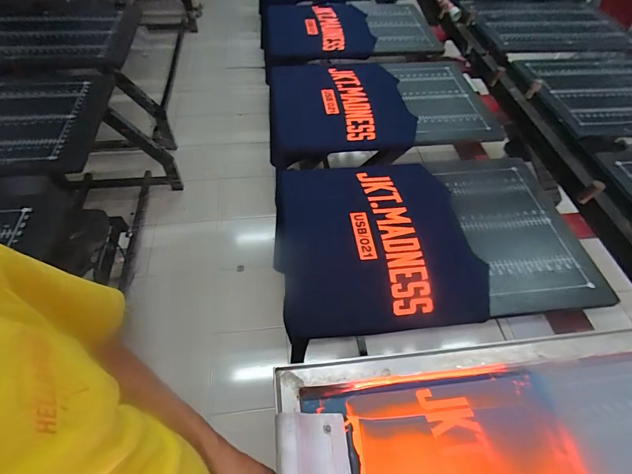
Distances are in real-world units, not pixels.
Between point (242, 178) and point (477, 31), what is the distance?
1227 millimetres

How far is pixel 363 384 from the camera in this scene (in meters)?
0.531

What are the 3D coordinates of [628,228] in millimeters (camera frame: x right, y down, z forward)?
(644, -18, 719)

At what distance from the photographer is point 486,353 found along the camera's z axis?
1.795ft

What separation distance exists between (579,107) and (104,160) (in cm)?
187.3

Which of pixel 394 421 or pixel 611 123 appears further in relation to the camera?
pixel 611 123

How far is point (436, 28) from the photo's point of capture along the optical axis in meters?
1.305

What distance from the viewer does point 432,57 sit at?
115.0 cm

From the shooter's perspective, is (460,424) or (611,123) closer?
(460,424)

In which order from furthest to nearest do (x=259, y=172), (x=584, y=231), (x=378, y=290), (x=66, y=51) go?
1. (x=259, y=172)
2. (x=66, y=51)
3. (x=584, y=231)
4. (x=378, y=290)

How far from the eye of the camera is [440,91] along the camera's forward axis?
39.65 inches

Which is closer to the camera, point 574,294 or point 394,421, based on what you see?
point 394,421

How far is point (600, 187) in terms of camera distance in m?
0.725

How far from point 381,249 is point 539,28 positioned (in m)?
1.154

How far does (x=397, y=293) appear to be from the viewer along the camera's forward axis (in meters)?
0.632

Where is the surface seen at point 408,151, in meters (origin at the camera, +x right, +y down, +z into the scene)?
(0.242, -0.225, 0.914)

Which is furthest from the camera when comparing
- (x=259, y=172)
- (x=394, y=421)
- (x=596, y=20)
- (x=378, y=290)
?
(x=259, y=172)

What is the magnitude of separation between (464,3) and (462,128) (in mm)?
914

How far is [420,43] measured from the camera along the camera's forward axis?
113.9cm

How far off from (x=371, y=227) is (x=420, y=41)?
78.0cm

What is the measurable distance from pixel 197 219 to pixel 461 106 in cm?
127.3

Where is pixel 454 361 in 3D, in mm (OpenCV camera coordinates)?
(215, 193, 540)

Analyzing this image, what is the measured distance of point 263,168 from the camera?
187.6 cm
